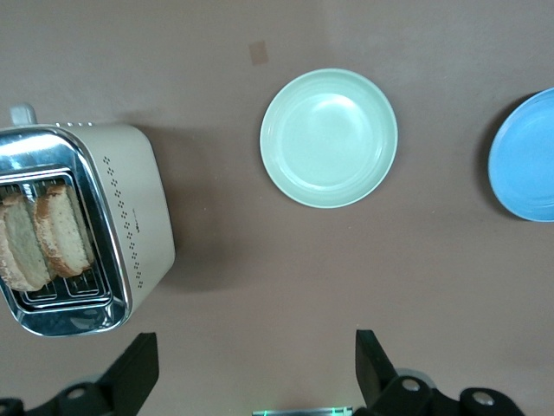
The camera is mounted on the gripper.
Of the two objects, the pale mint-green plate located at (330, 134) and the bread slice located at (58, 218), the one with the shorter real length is the bread slice.
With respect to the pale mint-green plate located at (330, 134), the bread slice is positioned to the left in the frame.
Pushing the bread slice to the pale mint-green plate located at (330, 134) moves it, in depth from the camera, farther
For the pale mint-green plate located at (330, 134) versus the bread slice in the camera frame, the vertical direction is up.
